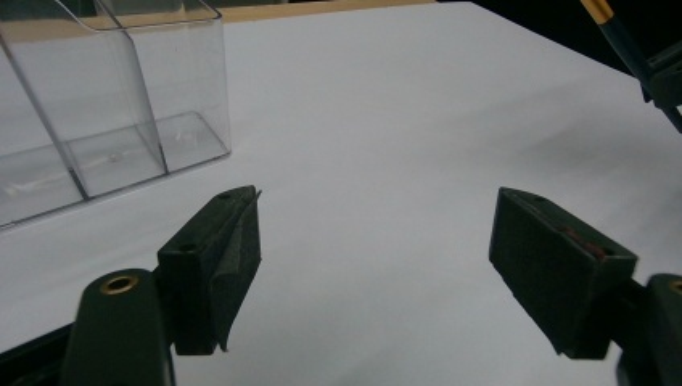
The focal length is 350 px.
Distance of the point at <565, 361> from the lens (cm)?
Approximately 16.3 centimeters.
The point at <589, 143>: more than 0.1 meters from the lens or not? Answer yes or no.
Yes.
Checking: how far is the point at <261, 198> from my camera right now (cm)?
Approximately 20.5 centimeters.
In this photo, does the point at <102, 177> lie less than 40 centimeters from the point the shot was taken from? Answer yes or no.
Yes.
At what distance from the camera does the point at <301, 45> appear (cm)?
Approximately 36.2 centimeters.
